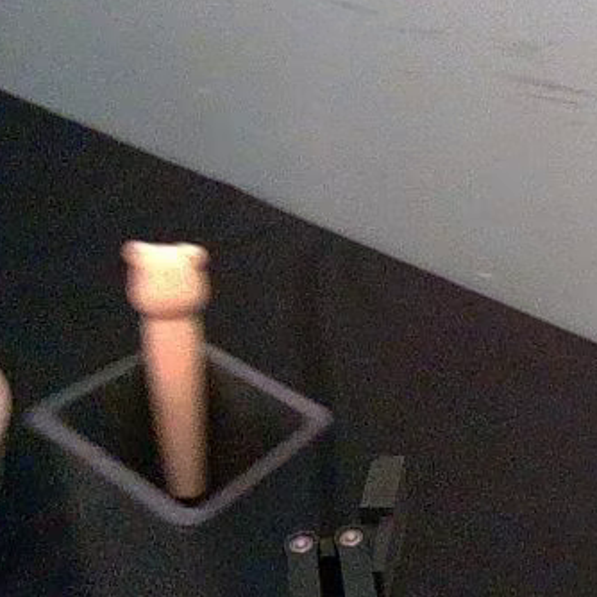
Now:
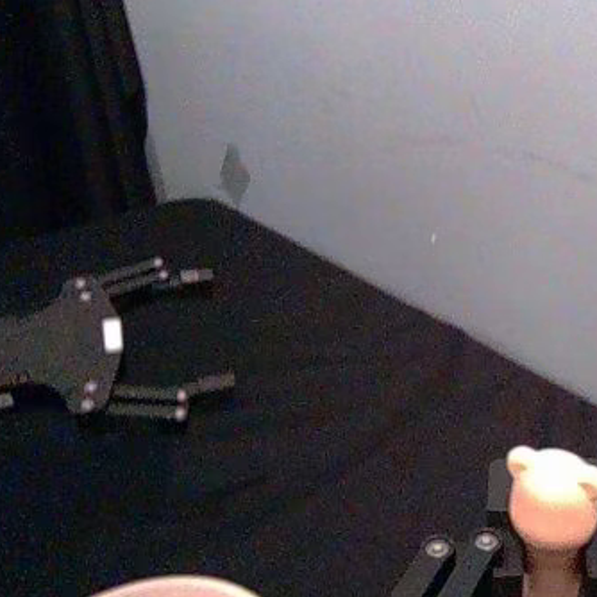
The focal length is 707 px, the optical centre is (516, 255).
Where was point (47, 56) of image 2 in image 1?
out of view
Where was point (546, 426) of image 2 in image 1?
[309, 260]
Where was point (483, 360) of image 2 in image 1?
[250, 210]
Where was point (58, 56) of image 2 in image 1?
out of view
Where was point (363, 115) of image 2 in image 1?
out of view
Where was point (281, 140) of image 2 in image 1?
out of view
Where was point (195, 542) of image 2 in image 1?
out of view
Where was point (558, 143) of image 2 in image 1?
out of view
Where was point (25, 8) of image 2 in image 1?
out of view
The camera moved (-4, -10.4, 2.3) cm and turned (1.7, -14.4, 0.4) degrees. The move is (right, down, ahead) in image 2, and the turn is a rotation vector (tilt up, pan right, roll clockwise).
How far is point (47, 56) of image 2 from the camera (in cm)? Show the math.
Same point in image 1: out of view, so can't triangulate
Depth ≈ 84.0 cm
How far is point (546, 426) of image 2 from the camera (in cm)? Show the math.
Same point in image 1: (309, 260)
Lens distortion: small
Without the rotation = (309, 260) rotated by (-1.7, 14.4, -0.4) degrees = (492, 281)
Disparity in y = 281 − 426 = -145 px
Pixels from centre = 281 − 255 = 26 px
Depth = (focal length × move down − pixels from centre × move ahead) / disparity = (707 × (-10.4) − 26 × 2.3) / (-145) = (-7352.8 − 59.8) / (-145) = -7412.6 / (-145) = 51.1 cm
